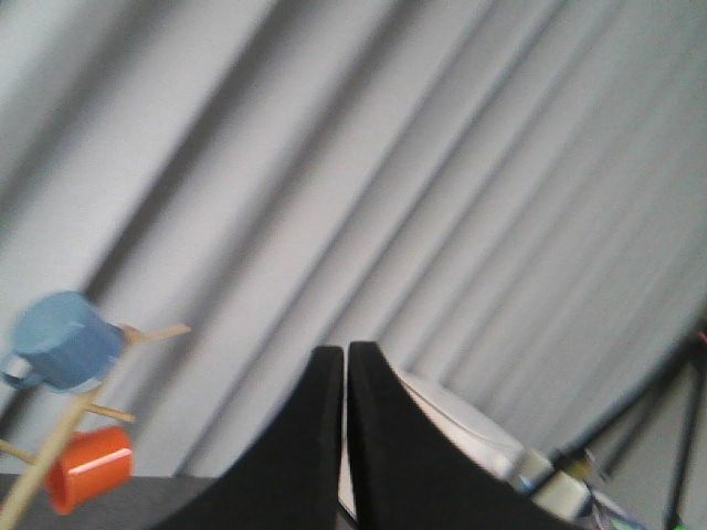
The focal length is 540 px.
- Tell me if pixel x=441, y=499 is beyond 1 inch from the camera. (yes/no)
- yes
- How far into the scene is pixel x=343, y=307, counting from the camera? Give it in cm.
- That's 86.9 centimeters.
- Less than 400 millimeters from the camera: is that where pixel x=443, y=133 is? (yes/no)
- no
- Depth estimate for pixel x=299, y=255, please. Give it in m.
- About 0.785 meters.
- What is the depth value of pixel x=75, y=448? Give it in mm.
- It's roughly 542 millimeters from the lens.
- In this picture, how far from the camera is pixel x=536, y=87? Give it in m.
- Looks like 0.933 meters.
